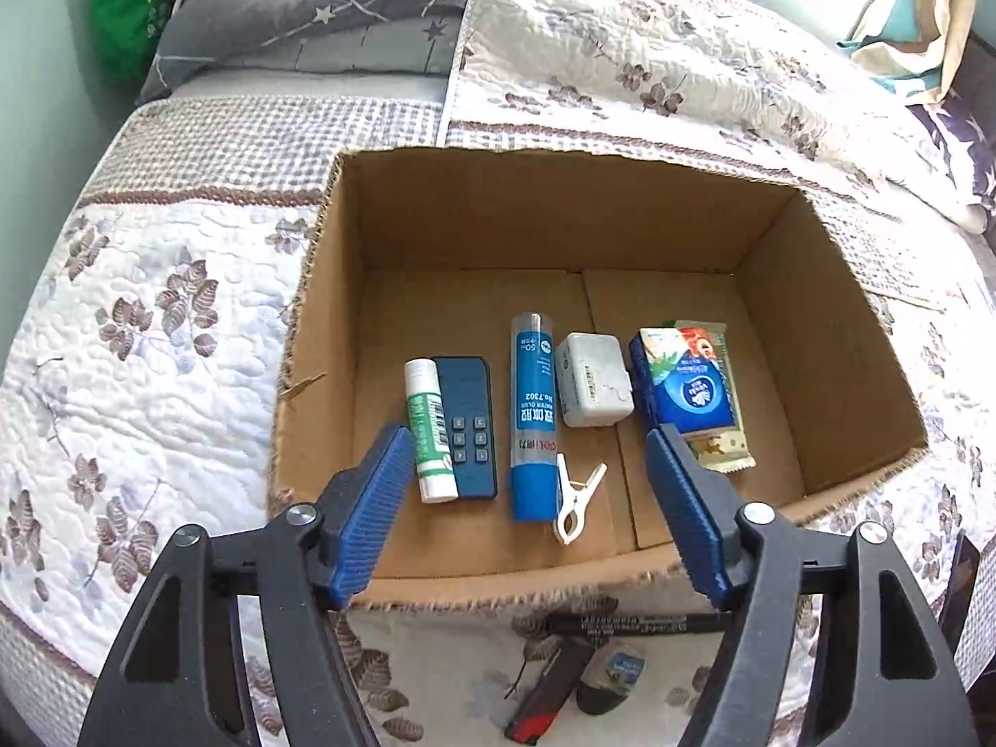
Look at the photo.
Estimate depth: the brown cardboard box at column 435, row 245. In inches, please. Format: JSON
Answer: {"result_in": 10.9}
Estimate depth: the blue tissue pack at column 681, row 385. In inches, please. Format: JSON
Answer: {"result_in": 9.4}
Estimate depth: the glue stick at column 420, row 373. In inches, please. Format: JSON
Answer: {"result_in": 9.1}
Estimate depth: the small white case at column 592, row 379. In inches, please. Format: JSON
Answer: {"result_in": 9.6}
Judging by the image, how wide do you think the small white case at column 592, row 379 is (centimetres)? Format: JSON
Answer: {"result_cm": 4.4}
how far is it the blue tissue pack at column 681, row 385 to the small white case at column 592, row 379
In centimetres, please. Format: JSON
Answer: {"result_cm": 5.4}
